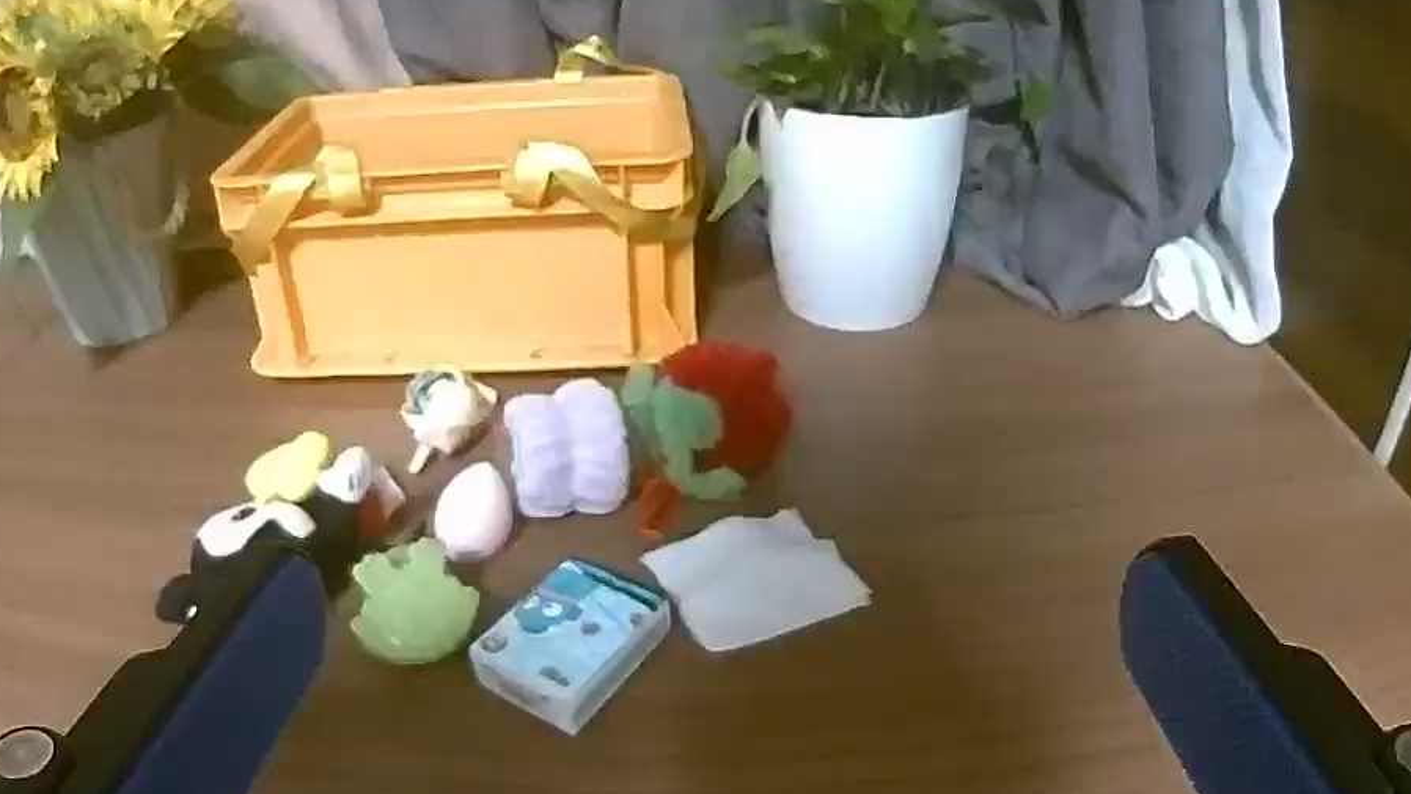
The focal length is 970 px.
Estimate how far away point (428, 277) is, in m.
0.56
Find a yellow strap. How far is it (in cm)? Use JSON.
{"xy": [333, 175], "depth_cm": 51.5}
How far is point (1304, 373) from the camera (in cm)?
57.0
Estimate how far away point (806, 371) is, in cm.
60.1
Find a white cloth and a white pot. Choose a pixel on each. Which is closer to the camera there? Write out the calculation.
White cloth: pixel (745, 579), depth ≈ 42.5 cm
White pot: pixel (858, 189), depth ≈ 58.8 cm
Depths: 42.5 < 58.8
Closer: white cloth
